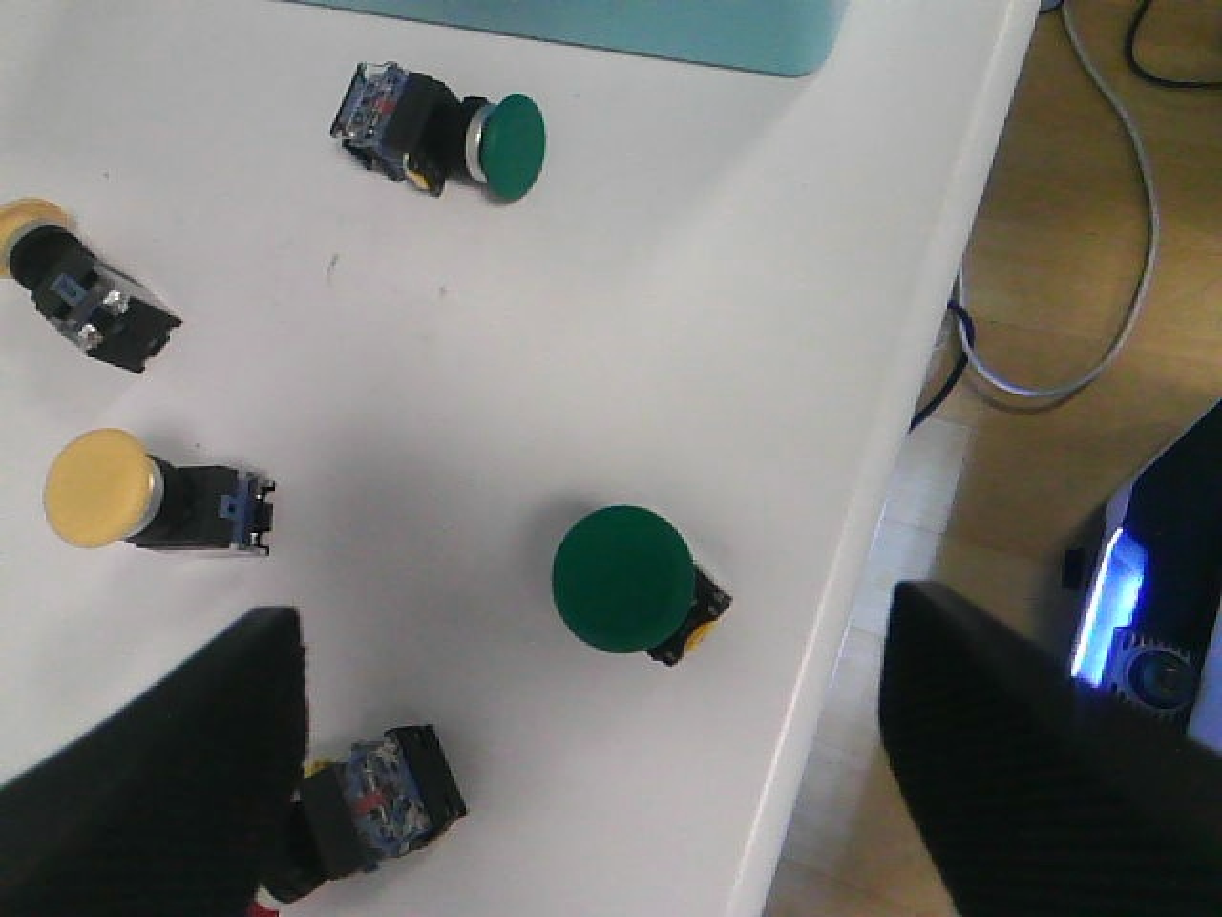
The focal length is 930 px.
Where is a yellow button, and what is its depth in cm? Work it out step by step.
Position in the image: (104, 476)
Edge pixels: (100, 430), (100, 545)
Size in the image = 545 - 430 = 115 px
True size ≈ 3.6 cm
Depth = focal length * true size / size in the image = 930 * 3.6 / 115 = 29.1 cm
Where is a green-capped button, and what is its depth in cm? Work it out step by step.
Position in the image: (625, 568)
Edge pixels: (623, 507), (623, 652)
Size in the image = 652 - 507 = 145 px
True size ≈ 3.7 cm
Depth = focal length * true size / size in the image = 930 * 3.7 / 145 = 23.7 cm
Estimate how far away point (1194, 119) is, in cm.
108.3
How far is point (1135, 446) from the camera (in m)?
1.011
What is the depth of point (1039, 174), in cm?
111.3
